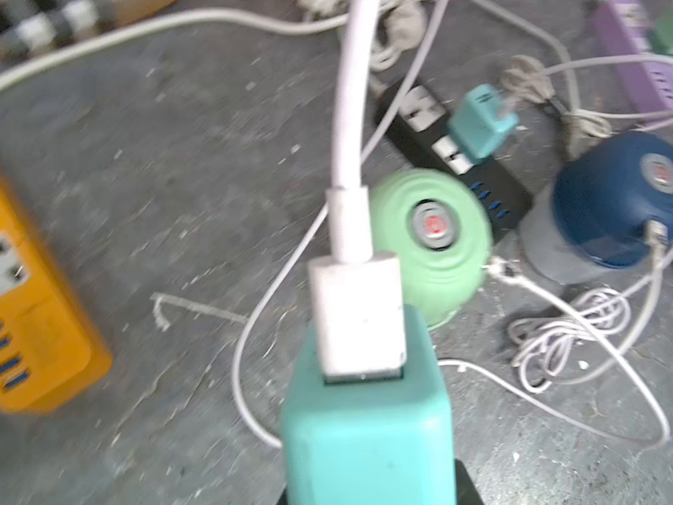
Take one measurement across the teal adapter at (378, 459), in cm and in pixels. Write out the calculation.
True size ≈ 2.7 cm
Opposite edges: (286, 467), (452, 454)
Apparent size = √((452 - 286)² + (467 - 454)²) = 167 px
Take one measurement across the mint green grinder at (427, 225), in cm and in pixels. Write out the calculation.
True size ≈ 7.5 cm
Opposite edges: (398, 172), (468, 299)
Apparent size = √((468 - 398)² + (299 - 172)²) = 145 px
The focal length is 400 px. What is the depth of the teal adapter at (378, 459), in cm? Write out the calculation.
Distance from the camera = focal length × true size / apparent size = 400 × 2.7 / 167 = 6.5 cm
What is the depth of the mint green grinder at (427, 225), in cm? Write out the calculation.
Distance from the camera = focal length × true size / apparent size = 400 × 7.5 / 145 = 20.7 cm
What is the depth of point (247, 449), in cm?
25.8
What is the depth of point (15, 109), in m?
0.293
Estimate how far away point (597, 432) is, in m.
0.322
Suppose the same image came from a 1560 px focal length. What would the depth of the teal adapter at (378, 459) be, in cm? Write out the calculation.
Distance from the camera = focal length × true size / apparent size = 1560 × 2.7 / 167 = 25.2 cm
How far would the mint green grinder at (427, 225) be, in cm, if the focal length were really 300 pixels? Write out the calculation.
Distance from the camera = focal length × true size / apparent size = 300 × 7.5 / 145 = 15.5 cm
